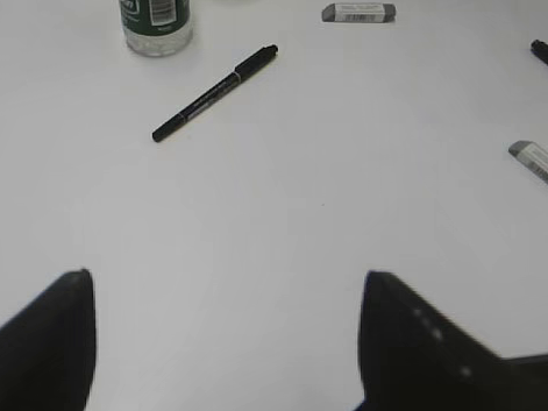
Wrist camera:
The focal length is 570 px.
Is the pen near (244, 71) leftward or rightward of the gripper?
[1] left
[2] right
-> 2
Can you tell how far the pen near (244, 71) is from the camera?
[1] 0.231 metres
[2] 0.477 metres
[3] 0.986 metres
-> 2
